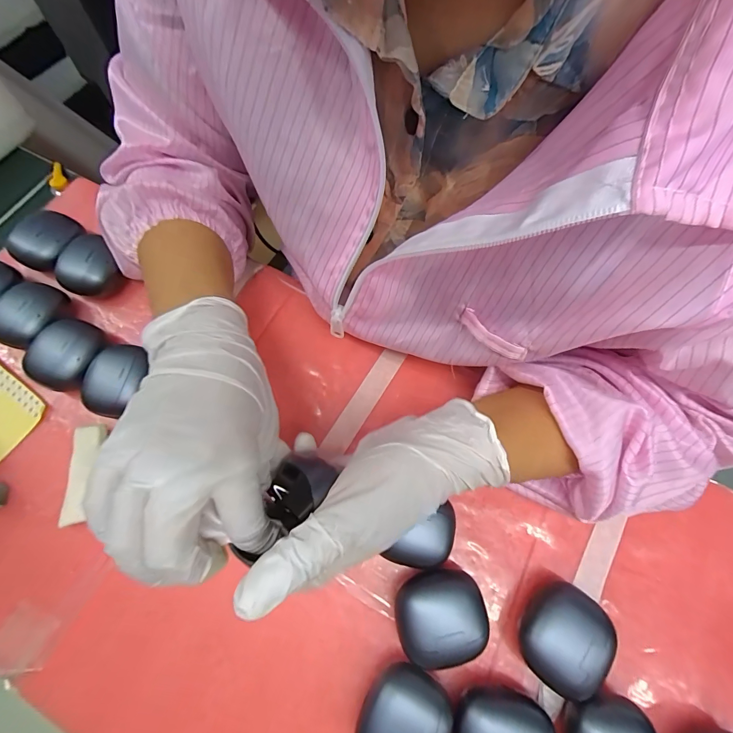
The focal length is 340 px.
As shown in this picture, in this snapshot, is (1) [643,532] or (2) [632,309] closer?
(2) [632,309]

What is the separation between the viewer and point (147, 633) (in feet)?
0.74

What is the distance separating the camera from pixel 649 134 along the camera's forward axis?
0.344 feet

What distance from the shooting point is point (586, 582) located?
0.24 m

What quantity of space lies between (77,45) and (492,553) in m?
1.62

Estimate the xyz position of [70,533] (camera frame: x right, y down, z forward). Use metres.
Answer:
(-0.211, 0.119, 0.245)

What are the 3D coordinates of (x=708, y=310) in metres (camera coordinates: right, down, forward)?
(0.129, -0.021, 0.130)

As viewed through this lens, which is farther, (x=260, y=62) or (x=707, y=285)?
(x=260, y=62)

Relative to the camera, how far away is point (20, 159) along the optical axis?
38.0cm

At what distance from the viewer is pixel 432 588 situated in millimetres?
219

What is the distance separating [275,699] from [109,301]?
33.4 cm

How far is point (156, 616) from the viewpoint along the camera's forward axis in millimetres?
229

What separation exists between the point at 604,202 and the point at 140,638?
1.126ft

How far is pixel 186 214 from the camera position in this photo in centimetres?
25.2

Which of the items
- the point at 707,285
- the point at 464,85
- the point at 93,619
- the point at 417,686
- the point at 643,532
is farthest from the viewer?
the point at 643,532

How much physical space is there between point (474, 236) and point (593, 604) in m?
0.24

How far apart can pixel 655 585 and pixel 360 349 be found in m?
0.28

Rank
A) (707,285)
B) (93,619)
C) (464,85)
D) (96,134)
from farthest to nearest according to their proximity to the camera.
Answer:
(96,134)
(93,619)
(464,85)
(707,285)

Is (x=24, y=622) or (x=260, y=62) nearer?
(x=260, y=62)

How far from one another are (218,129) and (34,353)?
8.70 inches

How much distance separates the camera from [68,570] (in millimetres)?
239

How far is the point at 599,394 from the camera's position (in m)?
0.19

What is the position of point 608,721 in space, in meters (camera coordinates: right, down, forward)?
(0.140, 0.205, 0.198)
